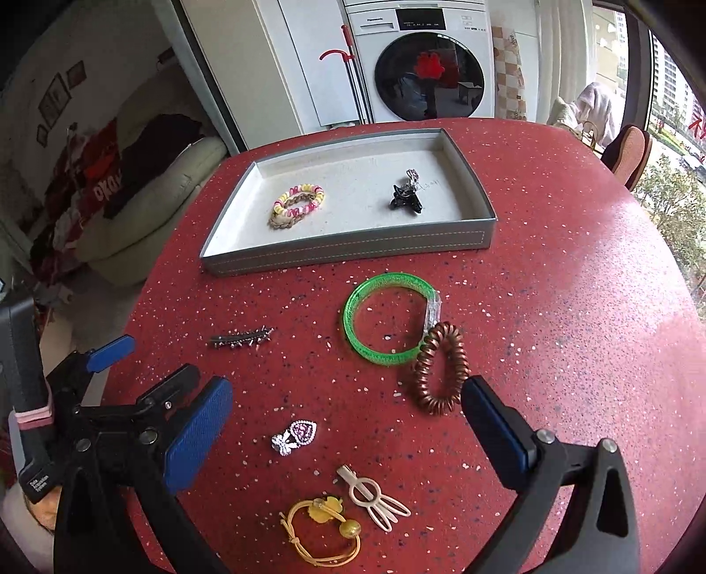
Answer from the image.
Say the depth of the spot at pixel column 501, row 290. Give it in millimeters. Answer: Approximately 198 millimeters.
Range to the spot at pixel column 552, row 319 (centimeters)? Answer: Maybe 17.2 centimeters.
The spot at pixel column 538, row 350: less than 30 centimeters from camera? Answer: Yes
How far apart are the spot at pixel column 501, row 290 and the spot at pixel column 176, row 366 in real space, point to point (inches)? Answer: Somewhere around 12.3 inches.
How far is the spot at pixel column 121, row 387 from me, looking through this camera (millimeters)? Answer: 238 millimeters or so.
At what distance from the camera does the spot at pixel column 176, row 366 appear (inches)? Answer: Close to 9.2 inches.
